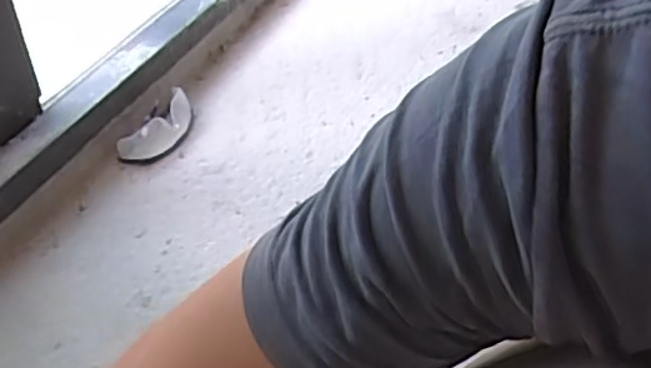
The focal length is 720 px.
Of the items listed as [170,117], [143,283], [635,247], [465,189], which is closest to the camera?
[635,247]

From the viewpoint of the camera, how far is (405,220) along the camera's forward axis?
245mm

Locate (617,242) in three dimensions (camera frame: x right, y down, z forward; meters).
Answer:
(0.083, 0.016, 0.205)

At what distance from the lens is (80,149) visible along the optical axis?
0.952m

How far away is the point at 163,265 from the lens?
0.873 m

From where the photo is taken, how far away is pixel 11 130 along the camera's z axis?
2.971 ft

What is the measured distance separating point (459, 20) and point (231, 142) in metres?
0.519

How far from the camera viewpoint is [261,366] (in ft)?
0.990

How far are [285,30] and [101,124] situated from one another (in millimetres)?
451

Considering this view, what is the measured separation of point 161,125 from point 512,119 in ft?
2.811

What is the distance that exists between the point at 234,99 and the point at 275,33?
9.10 inches

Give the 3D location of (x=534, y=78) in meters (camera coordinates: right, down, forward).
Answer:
(0.062, -0.031, 0.216)

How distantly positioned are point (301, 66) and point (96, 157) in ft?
1.258

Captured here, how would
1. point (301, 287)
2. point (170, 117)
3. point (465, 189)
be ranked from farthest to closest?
point (170, 117) > point (301, 287) > point (465, 189)

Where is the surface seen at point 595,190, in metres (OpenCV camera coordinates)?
(0.076, 0.002, 0.205)

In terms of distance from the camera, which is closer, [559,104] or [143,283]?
[559,104]

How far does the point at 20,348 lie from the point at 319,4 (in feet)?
2.998

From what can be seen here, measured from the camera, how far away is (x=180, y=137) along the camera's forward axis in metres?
1.038

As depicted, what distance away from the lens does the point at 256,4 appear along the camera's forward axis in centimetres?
128.0

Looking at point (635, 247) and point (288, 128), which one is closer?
point (635, 247)

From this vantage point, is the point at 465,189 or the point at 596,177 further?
the point at 465,189

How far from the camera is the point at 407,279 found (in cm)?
24.8

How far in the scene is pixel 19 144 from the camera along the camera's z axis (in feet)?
2.955
